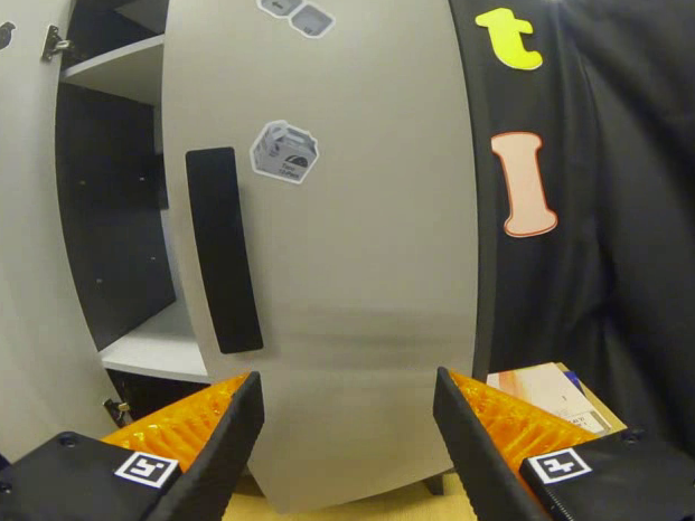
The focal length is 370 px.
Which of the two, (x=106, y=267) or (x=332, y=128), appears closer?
(x=332, y=128)

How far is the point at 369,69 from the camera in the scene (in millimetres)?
270

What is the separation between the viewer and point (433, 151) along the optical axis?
29.6 centimetres

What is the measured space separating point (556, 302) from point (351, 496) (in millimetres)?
826

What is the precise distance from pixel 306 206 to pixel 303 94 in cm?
10.9

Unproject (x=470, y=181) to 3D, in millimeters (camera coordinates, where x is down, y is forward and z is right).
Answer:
(-80, 307, 114)

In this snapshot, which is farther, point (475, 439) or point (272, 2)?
point (272, 2)

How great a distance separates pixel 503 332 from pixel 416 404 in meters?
0.66

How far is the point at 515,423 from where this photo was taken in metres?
0.10

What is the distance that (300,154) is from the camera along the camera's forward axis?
0.917 ft

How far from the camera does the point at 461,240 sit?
1.058ft

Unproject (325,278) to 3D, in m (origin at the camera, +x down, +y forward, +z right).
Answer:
(0.019, 0.311, -0.019)

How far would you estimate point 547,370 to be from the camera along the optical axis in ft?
2.15

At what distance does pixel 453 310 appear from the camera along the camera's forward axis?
341mm

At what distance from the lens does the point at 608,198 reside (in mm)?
800

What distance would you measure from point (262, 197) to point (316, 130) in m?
0.08

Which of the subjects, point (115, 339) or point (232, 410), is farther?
point (115, 339)
